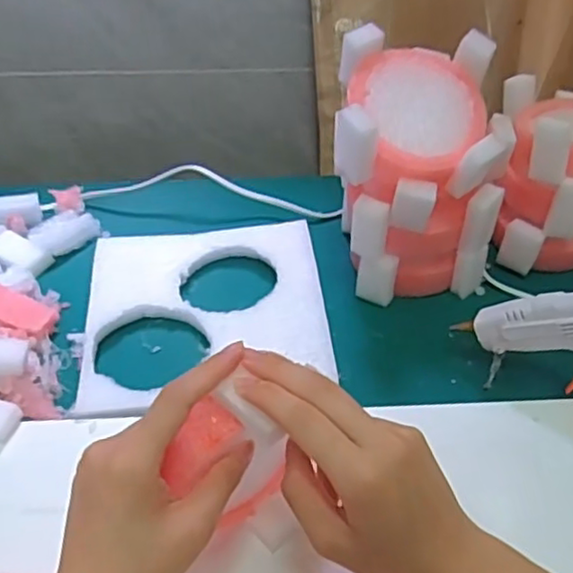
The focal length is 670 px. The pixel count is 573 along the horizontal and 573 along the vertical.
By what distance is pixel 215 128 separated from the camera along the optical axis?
773 millimetres

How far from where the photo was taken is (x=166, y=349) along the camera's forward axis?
0.504 meters

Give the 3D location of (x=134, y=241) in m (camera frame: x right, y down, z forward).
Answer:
(-0.124, -0.035, 0.575)

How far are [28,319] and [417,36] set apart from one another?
45.9cm

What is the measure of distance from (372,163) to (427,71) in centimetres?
8.9

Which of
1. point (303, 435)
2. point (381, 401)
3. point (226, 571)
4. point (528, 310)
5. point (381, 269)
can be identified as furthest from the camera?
point (381, 269)

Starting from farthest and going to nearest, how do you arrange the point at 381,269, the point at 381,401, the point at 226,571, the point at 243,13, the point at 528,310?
the point at 243,13, the point at 381,269, the point at 381,401, the point at 528,310, the point at 226,571

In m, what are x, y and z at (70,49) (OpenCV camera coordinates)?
(-0.210, -0.230, 0.719)

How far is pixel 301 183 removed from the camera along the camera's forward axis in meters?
0.649

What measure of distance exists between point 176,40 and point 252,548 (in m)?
0.528

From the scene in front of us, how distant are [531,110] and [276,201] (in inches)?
8.96

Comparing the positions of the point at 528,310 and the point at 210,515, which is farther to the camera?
the point at 528,310

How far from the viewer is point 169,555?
0.286 m

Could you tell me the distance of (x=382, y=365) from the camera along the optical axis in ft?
1.584

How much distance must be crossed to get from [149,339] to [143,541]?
24.6 centimetres

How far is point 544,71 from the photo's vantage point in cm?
64.4

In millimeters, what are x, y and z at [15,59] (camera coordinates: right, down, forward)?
(-263, -219, 721)

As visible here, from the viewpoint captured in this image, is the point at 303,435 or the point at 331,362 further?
the point at 331,362

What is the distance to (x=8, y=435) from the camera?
44.2 centimetres

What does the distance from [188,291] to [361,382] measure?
168mm

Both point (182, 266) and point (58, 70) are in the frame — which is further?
point (58, 70)

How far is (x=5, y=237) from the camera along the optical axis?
58.4cm

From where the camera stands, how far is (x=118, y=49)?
0.721m
